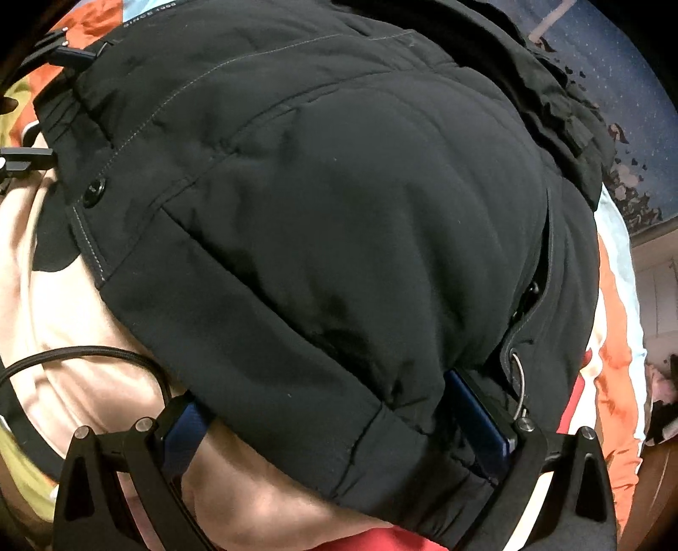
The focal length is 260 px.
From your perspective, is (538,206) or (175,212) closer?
(175,212)

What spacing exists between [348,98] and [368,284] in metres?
0.07

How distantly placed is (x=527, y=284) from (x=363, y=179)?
11.2cm

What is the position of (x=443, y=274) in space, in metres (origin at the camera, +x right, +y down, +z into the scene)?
(0.038, -0.006, 0.084)

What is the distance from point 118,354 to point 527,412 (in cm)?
20.5

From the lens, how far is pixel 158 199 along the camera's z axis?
0.248ft

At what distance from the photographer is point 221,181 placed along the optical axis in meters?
0.08

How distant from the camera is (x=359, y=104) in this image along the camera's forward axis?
0.267ft

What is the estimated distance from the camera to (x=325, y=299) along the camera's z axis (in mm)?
76

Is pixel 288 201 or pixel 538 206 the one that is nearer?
pixel 288 201

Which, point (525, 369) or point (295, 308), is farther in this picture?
point (525, 369)

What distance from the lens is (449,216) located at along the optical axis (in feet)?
0.27

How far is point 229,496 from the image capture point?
0.08m

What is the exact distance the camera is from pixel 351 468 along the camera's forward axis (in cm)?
7.2

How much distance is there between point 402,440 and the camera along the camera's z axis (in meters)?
0.08

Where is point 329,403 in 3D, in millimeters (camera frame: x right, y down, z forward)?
(-2, 35, 75)

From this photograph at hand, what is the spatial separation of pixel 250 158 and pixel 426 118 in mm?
72
